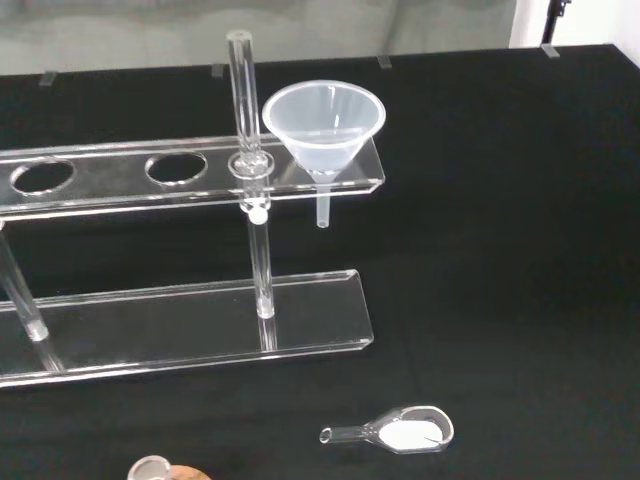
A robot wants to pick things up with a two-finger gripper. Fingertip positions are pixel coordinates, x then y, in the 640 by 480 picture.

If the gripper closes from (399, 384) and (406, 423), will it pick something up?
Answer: No

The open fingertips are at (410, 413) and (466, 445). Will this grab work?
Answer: No

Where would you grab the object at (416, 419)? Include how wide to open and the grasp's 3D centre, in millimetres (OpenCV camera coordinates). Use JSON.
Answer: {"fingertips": [[357, 430], [462, 433]], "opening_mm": 85, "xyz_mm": [71, 156, 502]}

